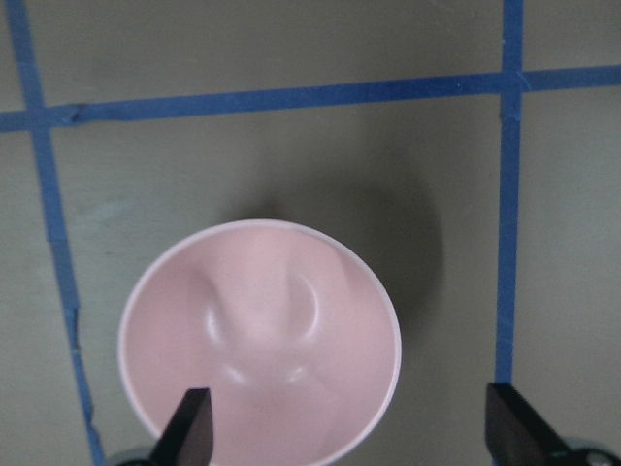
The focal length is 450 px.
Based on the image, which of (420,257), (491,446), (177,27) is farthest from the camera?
(420,257)

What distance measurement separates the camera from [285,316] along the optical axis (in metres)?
0.234

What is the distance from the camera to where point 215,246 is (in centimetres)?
21.0

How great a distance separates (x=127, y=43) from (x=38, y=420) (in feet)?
0.687

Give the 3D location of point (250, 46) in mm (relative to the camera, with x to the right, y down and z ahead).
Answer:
(-28, -88, 209)

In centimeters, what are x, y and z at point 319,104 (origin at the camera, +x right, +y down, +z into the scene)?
(0.4, -6.2, 21.5)

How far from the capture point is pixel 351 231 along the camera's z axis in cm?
22.9

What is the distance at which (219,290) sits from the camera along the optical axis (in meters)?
0.230

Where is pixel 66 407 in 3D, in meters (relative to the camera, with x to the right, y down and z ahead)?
(-0.137, 0.096, 0.250)

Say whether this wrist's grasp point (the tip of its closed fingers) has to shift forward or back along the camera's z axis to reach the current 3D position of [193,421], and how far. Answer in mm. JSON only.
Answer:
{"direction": "back", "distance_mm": 36}

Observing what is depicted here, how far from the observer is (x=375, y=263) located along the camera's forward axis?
0.766ft

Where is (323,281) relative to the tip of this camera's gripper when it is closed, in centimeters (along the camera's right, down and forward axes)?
(-0.6, -3.5, 6.3)

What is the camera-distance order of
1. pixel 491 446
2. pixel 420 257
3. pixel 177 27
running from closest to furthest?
pixel 491 446 < pixel 177 27 < pixel 420 257

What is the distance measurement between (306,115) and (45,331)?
179 mm

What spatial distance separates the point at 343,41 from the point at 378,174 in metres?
0.064

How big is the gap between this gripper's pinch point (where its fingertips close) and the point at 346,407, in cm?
6.6

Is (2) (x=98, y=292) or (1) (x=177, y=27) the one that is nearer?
(1) (x=177, y=27)

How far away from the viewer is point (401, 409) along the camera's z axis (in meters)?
0.253

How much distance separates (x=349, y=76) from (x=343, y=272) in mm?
93

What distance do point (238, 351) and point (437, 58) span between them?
17.7 cm

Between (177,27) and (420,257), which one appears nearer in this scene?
(177,27)

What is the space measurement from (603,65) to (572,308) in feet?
0.403

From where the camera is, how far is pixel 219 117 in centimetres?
21.6

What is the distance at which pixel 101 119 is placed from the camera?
216mm

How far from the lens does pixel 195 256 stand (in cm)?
20.6

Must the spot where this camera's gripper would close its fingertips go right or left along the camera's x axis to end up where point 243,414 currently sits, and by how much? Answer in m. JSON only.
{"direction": "left", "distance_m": 0.047}
